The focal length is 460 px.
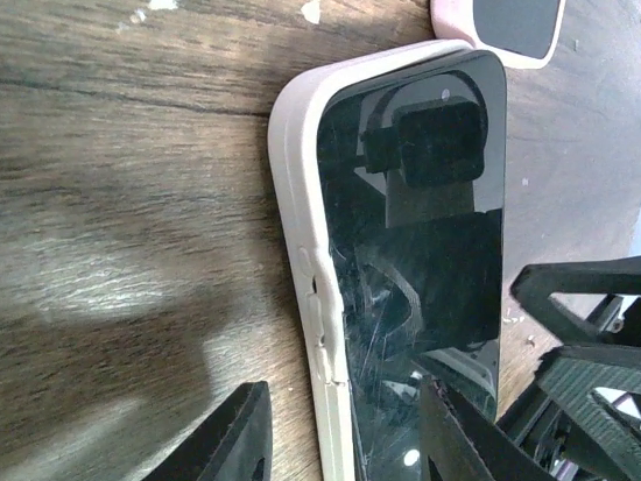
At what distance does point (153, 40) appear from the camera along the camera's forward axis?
7.2 cm

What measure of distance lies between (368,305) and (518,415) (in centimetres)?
28.6

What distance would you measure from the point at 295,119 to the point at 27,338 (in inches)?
2.21

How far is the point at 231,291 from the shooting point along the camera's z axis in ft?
0.315

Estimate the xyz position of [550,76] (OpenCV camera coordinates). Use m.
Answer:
(0.108, -0.077, 0.207)

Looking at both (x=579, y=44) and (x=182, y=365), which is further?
(x=579, y=44)

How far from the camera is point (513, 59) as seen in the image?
5.58 inches

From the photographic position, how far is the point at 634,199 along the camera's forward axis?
0.514 meters

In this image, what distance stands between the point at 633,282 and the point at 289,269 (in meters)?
0.133

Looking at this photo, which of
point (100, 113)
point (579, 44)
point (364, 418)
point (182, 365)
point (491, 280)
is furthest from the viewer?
point (579, 44)

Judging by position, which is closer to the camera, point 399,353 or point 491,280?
point 399,353

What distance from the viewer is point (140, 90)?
0.237 feet

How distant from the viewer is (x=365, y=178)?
97mm

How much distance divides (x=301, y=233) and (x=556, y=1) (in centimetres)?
13.7

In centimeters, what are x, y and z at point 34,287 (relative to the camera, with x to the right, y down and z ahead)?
(-4.2, 0.7, 6.8)

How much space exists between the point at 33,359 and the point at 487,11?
13.2cm

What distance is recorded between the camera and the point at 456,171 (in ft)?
0.386

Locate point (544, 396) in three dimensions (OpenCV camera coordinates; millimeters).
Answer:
(186, 130, 367)

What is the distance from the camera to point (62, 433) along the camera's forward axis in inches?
3.01

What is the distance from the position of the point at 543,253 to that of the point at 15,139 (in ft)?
0.898

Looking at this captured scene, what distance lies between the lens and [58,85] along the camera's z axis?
2.52 inches

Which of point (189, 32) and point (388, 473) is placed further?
point (388, 473)

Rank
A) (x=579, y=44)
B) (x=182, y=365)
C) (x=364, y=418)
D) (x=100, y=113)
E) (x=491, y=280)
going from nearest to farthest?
(x=100, y=113) < (x=182, y=365) < (x=364, y=418) < (x=491, y=280) < (x=579, y=44)
